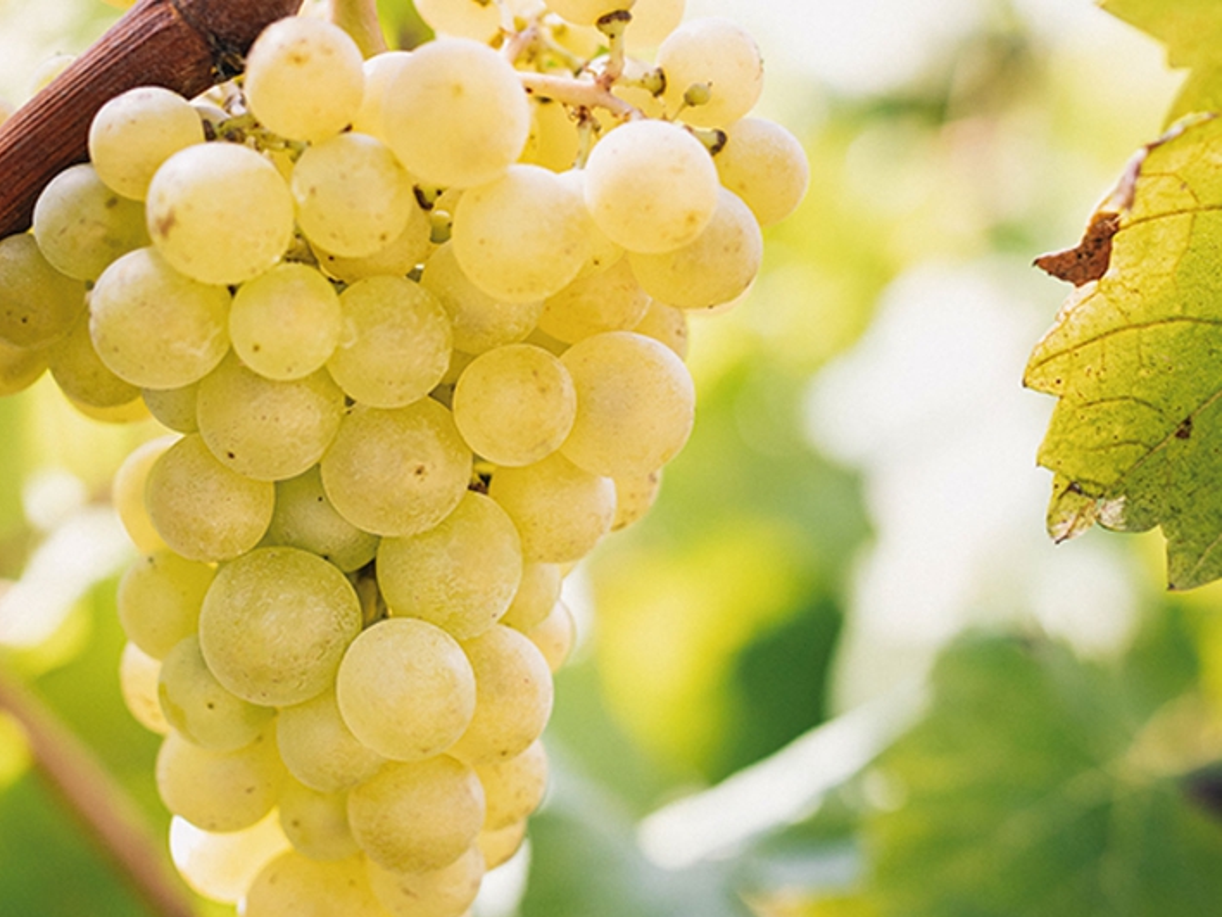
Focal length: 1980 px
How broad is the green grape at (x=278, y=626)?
0.6 inches
